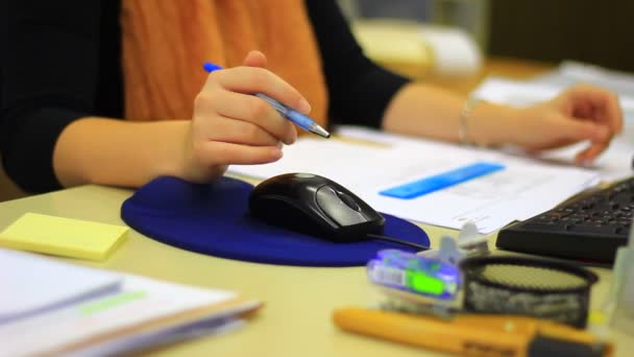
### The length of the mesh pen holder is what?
Judging from the image, the mesh pen holder is about 73 millimetres long.

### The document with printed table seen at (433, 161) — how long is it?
The maximum extent of the document with printed table seen at (433, 161) is roughly 318 millimetres.

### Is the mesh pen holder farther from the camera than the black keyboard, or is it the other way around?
Of the pair the mesh pen holder and the black keyboard, the one farther out is the black keyboard.

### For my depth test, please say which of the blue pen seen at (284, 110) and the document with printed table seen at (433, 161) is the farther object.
Out of the blue pen seen at (284, 110) and the document with printed table seen at (433, 161), the one further from the camera is the document with printed table.

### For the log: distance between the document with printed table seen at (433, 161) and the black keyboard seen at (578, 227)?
The Euclidean distance from the document with printed table seen at (433, 161) to the black keyboard seen at (578, 227) measures 322 millimetres.

